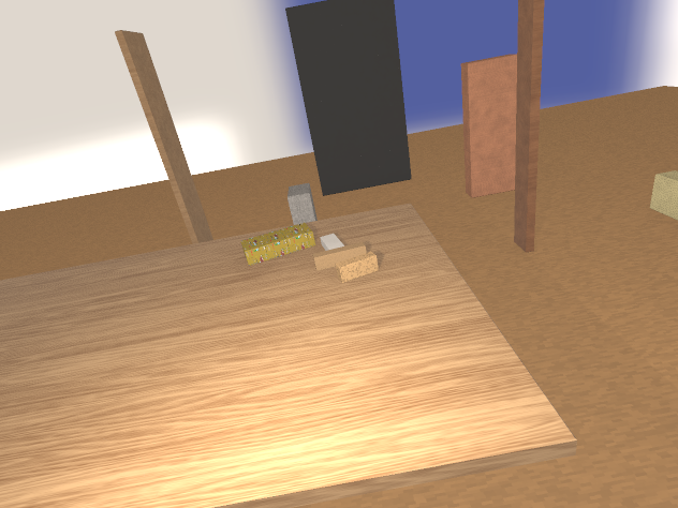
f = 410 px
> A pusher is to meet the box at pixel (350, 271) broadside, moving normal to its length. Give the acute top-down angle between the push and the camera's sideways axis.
74°
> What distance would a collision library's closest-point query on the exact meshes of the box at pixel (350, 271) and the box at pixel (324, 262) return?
4 cm
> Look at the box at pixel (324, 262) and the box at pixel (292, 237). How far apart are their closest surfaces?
11 cm
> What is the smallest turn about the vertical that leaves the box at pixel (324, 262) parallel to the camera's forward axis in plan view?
84°
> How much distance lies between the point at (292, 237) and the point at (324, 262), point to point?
15 cm
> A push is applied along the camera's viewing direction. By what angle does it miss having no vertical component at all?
26°
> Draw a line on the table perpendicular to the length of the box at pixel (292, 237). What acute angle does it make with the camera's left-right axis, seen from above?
75°
